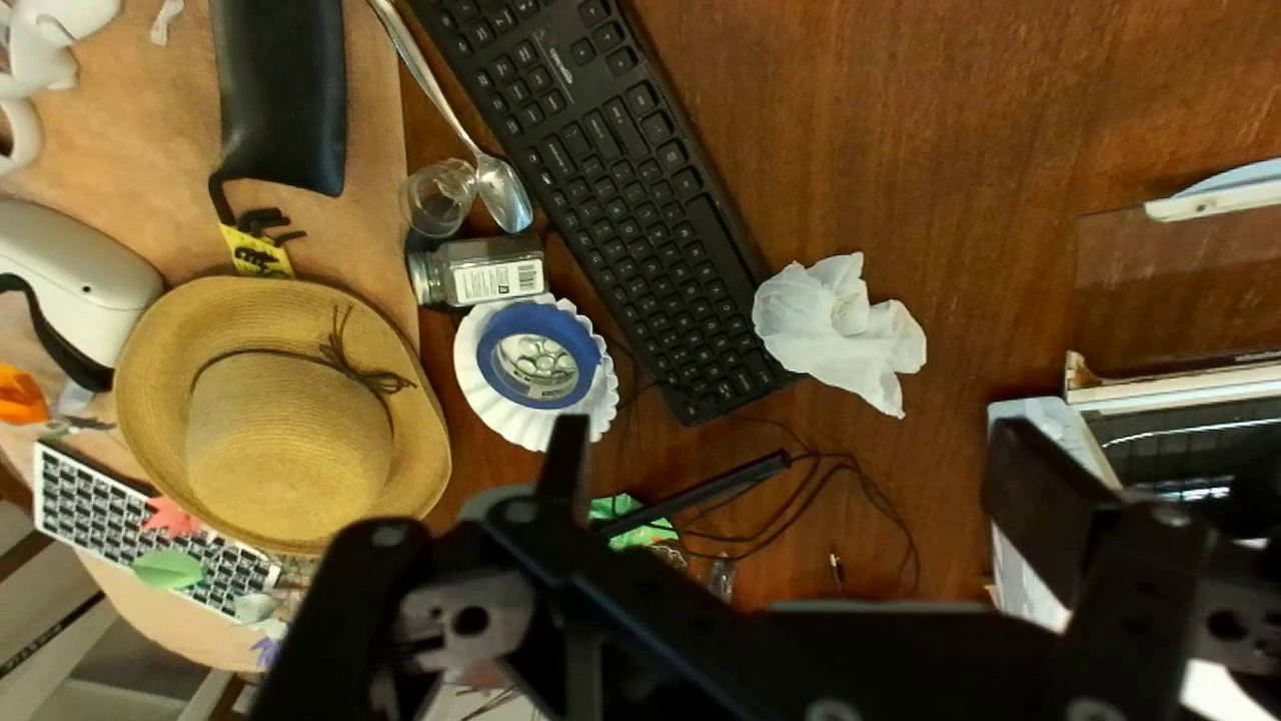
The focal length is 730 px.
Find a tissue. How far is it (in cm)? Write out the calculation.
Pixel: (839, 325)
Endpoints: (762, 284), (927, 357)
Span in pixels = √((927 - 762)² + (357 - 284)²) = 180 px
Physical span ≈ 15.7 cm
Depth = focal length · physical span / span in pixels = 730 · 15.7 / 180 = 63.7 cm
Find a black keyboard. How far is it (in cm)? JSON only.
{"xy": [624, 205], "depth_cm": 58.4}
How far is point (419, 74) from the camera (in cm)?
55.9
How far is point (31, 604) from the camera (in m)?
1.921
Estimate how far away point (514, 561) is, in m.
0.107
